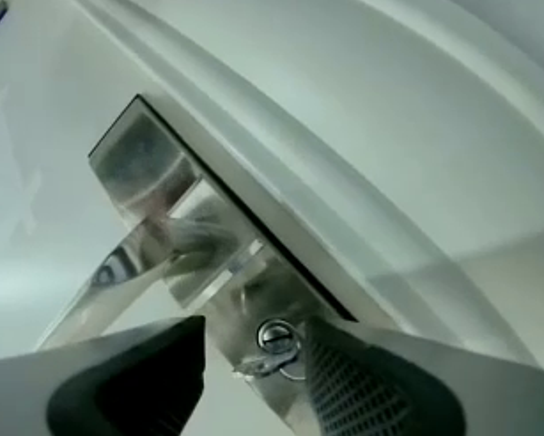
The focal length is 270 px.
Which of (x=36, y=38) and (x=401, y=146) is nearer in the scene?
(x=401, y=146)

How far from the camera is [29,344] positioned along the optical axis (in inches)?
8.02

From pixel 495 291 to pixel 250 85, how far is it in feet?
0.466

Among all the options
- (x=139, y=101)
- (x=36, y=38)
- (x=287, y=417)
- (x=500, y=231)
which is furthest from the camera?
(x=36, y=38)

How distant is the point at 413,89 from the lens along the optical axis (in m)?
0.096

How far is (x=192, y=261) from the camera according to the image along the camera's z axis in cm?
15.0

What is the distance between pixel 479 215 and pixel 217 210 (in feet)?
0.415

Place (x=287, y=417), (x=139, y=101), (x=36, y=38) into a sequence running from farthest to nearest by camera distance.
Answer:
(x=36, y=38) > (x=139, y=101) > (x=287, y=417)

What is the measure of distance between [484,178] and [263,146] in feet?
0.312

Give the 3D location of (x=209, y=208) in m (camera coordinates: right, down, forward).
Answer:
(-0.036, -0.005, 0.152)

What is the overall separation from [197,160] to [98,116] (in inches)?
4.83

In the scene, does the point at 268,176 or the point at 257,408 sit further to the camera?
the point at 257,408

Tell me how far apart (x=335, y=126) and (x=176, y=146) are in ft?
0.345

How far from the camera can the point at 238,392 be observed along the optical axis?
5.86 inches

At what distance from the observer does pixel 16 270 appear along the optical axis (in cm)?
21.3

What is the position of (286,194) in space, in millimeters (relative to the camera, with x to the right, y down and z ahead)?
(6, -11, 121)

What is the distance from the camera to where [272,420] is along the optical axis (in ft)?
0.470

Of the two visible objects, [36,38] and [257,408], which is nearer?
[257,408]

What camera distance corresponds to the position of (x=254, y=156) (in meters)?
0.125

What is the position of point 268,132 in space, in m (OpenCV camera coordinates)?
(-0.001, -0.040, 0.121)

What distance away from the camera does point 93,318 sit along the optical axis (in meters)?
0.106

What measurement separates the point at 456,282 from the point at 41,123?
0.369 meters

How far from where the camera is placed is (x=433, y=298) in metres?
0.101
